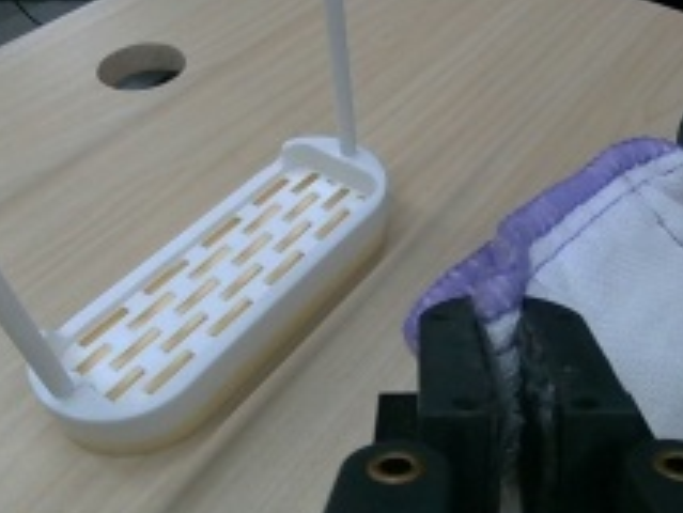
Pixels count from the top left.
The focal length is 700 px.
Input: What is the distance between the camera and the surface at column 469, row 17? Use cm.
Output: ~44.9 cm
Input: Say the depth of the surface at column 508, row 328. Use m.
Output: ~0.102 m
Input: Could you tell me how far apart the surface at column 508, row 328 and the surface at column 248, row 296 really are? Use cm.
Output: ~19.2 cm
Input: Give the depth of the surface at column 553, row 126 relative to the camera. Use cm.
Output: ~36.7 cm
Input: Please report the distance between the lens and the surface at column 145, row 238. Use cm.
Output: ~32.8 cm
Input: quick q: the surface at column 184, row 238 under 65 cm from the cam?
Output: yep
